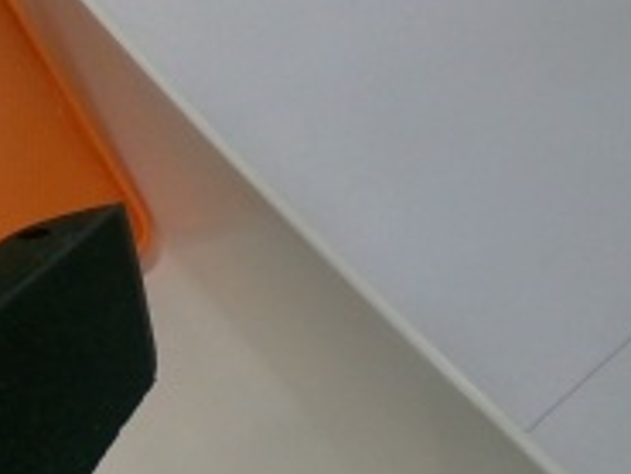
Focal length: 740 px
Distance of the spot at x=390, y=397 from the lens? Around 17.6 centimetres.
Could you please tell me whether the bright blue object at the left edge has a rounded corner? It does have a rounded corner, but the object at the left edge is orange rather than blue.
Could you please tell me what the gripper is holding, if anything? The gripper doesn't appear to be holding anything in this view.
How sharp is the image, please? Rather soft and slightly blurry.
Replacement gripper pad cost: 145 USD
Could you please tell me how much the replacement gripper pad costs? The replacement gripper pad costs 145 USD.
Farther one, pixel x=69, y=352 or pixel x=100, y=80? Pixel x=100, y=80.
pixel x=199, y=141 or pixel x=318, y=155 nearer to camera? Pixel x=199, y=141.
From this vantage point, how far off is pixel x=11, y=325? Around 7.2 centimetres.
